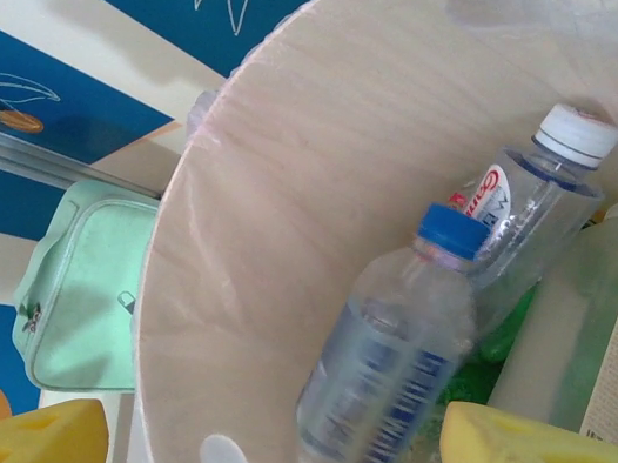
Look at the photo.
> Tell me: left or right, which way does the white cap at (569, 133) have to move in this photo to be in line with the gripper? Answer in JSON.
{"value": "left"}
> right or left: where does the bin at (385, 93) have to go to get to the white cap at (569, 133)? Answer in JSON.
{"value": "right"}
> To end up at the bin at (385, 93), should the white printed label at (488, 205) be nudged left or right? Answer in JSON.
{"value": "left"}
